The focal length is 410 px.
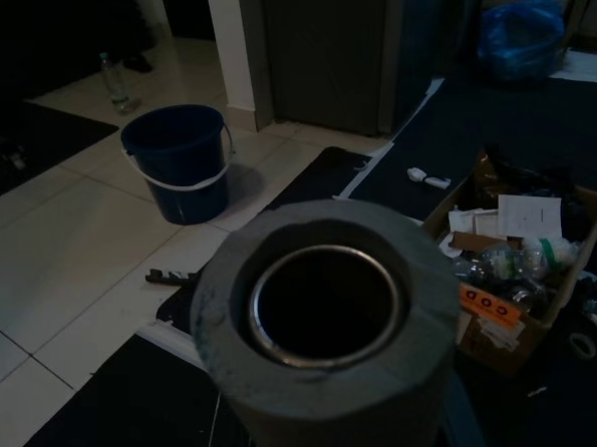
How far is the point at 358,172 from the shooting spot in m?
1.450

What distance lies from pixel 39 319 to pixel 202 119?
2.411ft

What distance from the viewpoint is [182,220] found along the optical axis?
4.272 feet

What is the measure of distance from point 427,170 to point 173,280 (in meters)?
0.897

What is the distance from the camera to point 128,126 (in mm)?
1211

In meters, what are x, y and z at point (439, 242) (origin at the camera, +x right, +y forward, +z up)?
(0.367, 1.069, -0.049)

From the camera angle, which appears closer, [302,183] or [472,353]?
[472,353]

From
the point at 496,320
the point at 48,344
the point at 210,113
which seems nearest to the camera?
the point at 496,320

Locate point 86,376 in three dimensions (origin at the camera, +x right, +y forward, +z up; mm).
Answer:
(-488, 929, -353)

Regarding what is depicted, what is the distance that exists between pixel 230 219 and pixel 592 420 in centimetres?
100.6

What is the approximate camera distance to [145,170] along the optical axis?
1.188 meters

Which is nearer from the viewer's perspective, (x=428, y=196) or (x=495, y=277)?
(x=495, y=277)

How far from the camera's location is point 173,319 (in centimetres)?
98.2

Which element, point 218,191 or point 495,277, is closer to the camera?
point 495,277

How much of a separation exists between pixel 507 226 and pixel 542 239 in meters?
0.076

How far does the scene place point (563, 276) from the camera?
2.928 ft

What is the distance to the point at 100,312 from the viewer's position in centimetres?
103.6

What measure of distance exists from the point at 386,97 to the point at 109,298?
1.131 metres

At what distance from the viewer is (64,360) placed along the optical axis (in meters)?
0.956

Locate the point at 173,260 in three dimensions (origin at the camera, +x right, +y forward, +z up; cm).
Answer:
(-36.6, 118.4, -10.8)

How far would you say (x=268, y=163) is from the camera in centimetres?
152.0

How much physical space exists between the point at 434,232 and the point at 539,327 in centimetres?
39.5

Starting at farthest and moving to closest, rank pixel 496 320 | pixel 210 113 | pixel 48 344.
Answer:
pixel 210 113, pixel 48 344, pixel 496 320
